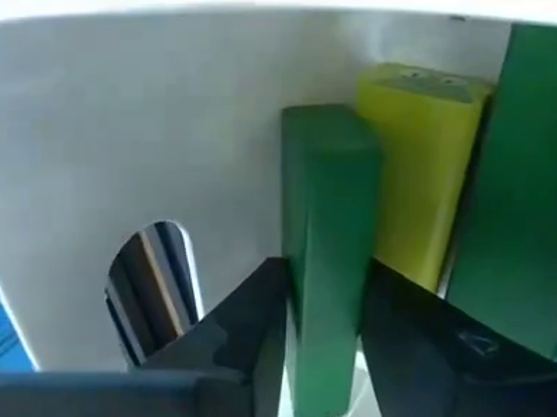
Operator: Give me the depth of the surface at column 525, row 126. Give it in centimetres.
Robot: Roughly 8.3 centimetres.
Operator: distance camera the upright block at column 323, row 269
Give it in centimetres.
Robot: It's 9.0 centimetres away.
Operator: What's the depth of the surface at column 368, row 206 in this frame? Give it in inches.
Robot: Depth: 3.4 inches.
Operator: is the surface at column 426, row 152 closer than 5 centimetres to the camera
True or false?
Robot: false
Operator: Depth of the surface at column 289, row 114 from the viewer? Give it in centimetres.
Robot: About 9.5 centimetres from the camera.
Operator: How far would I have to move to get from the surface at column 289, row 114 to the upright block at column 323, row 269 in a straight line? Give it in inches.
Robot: Straight line: 1.3 inches.
